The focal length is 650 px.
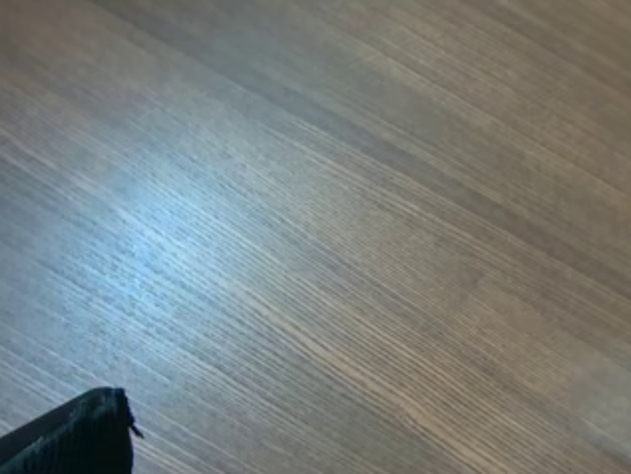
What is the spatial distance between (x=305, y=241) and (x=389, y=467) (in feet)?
0.44

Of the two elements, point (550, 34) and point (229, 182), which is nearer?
point (229, 182)

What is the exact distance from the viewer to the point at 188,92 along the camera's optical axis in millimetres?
421

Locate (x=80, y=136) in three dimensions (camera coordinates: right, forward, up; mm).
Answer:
(-135, 411, 60)

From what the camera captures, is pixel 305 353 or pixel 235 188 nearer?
pixel 305 353

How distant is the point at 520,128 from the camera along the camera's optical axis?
41.6cm

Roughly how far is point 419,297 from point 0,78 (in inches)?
11.06

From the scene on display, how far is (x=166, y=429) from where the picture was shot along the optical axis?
36.4 centimetres

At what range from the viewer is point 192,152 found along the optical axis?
1.342 ft

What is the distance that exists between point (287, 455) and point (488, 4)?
326mm

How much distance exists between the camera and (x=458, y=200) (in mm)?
402

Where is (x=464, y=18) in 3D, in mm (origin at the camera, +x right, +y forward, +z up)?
(105, 441, 155)

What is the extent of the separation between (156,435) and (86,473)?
283mm

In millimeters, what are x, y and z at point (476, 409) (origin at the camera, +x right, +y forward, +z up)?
(92, 365, -99)

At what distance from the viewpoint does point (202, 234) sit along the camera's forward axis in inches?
15.53

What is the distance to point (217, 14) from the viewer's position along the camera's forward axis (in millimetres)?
438

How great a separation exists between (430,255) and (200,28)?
21.0 cm

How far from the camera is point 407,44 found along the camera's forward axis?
1.424 ft

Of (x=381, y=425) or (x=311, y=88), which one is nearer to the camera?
(x=381, y=425)

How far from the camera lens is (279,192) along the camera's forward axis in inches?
15.84

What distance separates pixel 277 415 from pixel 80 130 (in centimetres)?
20.3
